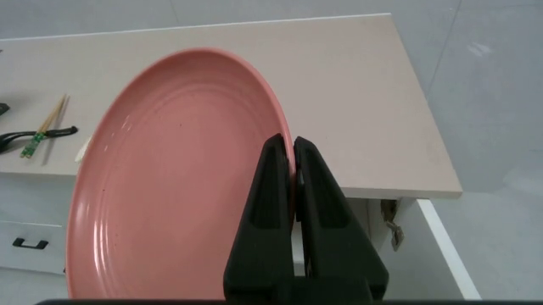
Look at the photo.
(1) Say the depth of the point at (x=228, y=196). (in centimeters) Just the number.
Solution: 14.9
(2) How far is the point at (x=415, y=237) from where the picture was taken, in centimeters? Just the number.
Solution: 39.3
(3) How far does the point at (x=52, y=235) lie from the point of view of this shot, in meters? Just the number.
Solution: 0.743
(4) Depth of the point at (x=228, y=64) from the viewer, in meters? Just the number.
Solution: 0.148
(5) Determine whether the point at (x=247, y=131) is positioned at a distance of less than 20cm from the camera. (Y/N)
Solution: Y
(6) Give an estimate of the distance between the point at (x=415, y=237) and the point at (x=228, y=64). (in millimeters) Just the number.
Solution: 374
